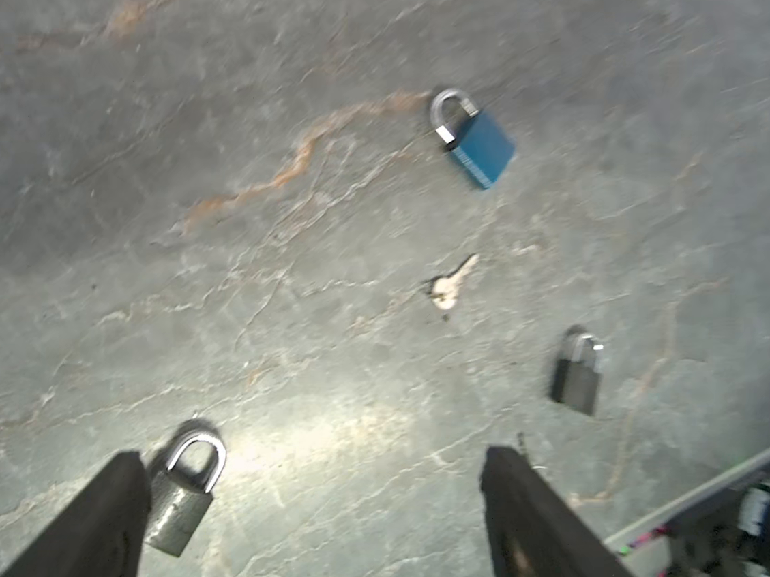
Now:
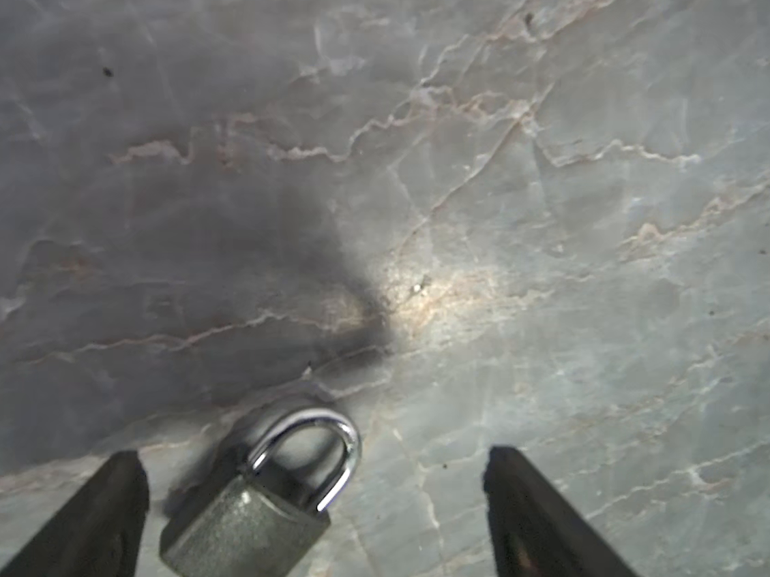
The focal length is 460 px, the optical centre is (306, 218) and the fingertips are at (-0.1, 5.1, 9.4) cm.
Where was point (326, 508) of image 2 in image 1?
[210, 491]
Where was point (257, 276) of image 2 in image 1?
[164, 368]
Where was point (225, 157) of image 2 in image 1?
[146, 314]
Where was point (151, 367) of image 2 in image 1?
[114, 422]
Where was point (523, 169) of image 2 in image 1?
[288, 300]
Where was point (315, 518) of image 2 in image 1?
[204, 494]
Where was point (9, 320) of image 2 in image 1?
[47, 405]
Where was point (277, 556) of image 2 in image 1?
[186, 520]
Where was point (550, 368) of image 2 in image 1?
[327, 400]
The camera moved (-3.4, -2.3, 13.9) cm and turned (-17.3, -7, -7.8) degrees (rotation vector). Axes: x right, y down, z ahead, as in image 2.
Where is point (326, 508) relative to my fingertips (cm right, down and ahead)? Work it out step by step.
In image 1: (210, 491)
Lens distortion: small
Without the rotation = (210, 491) rotated by (17.3, 7, 7.8) degrees = (253, 315)
Disparity in y = 315 - 508 = -193 px
Pixels from centre = 315 - 218 = 97 px
Depth = (focal length * move down - pixels from centre * move ahead) / disparity = (460 * (-2.3) - 97 * 13.9) / (-193) = (-1058 - 1348.3) / (-193) = -2406.3 / (-193) = 12.5 cm
Right of the camera: about 0.5 cm
Down from the camera: about 7.4 cm
Offset = (right, down, depth) - fingertips = (0.5, 7.4, 12.5) - (-0.1, 5.1, 9.4) = (0.6, 2.3, 3.1) cm
Would closing now pinch that exact spot? no
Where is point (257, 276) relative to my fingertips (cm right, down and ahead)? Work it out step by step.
In image 1: (164, 368)
Lens distortion: small, but non-square pixels can throw off triangulation
Depth by eye: about 10.8 cm
Right of the camera = (x - centre x) * depth / focal length = (257 - 306) * 10.8 / 460 = -1.2 cm
Down from the camera = (y - centre y) * depth / focal length = (276 - 218) * 10.8 / 460 = 1.4 cm
Offset = (right, down, depth) - fingertips = (-1.2, 1.4, 10.8) - (-0.1, 5.1, 9.4) = (-1.1, -3.7, 1.4) cm
Would closing now pinch that exact spot? no
